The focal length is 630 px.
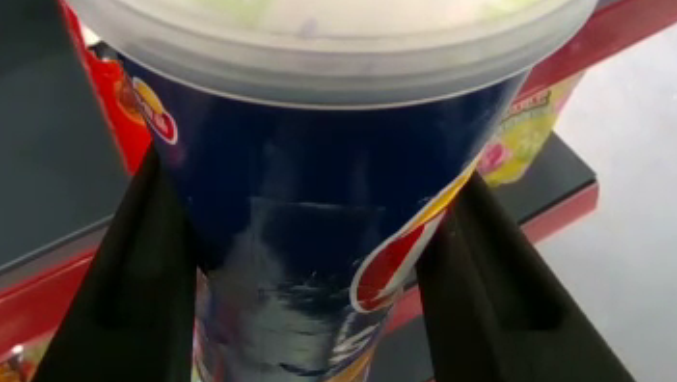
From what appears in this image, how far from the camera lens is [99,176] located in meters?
0.345

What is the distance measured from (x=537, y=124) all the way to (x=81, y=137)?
1.939 ft

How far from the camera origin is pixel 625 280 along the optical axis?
4.735 feet

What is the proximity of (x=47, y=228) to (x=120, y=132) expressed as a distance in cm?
7.7

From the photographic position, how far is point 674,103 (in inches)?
66.38

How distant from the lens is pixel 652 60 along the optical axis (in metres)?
1.744

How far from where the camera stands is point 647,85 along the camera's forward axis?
1704 mm

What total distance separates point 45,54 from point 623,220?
139.9 cm

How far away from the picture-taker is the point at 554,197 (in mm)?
862

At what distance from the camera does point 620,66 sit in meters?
1.716

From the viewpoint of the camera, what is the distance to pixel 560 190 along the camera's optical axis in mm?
869

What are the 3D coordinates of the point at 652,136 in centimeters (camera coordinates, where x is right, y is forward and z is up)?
(75.1, 163.1, 13.5)

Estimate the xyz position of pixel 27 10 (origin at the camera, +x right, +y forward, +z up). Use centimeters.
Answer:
(-22.2, 41.9, 12.9)

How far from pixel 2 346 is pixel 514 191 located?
2.226 ft
